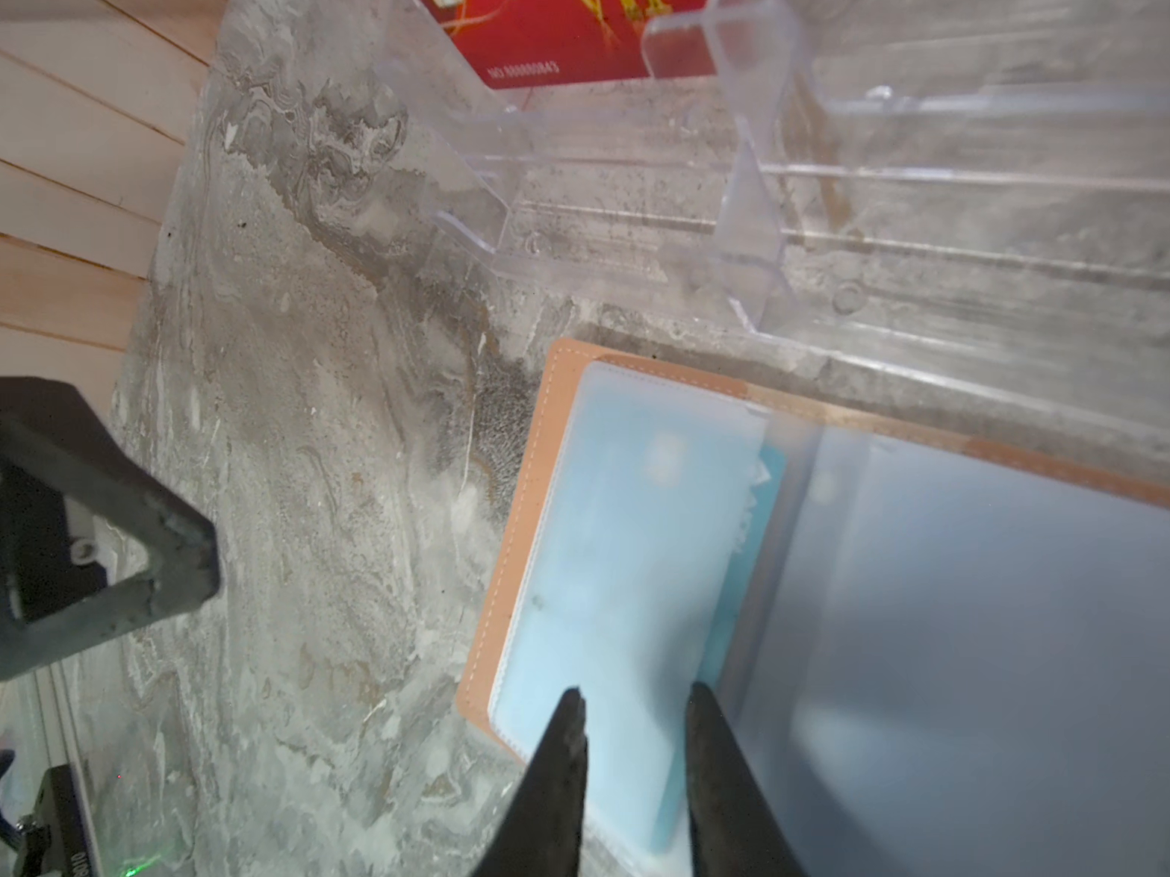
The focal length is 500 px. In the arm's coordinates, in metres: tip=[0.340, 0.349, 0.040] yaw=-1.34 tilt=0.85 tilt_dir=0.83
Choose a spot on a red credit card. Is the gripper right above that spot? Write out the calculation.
Red credit card: at (530, 36)
Going straight down, the gripper lands at: (698, 685)
Gap right in the picture: about -0.023 m
Gap up in the picture: about 0.143 m
Picture right, in the arm's axes = (cos(yaw), sin(yaw)) = (cos(-1.34), sin(-1.34)) = (0.229, -0.973)
Picture up, in the arm's axes = (-sin(yaw), cos(yaw)) = (0.973, 0.229)
Move = gap right * picture right + gap up * picture up = -0.023 * (0.229, -0.973) + 0.143 * (0.973, 0.229) = (0.134, 0.055) m
Target = tip + move = (0.340, 0.349) + (0.134, 0.055) = (0.474, 0.404) m
Length of the move = sqrt(0.134^2 + 0.055^2) = 0.145 m
Lined up (within 0.02 m)? 0.145 >= 0.02, so no
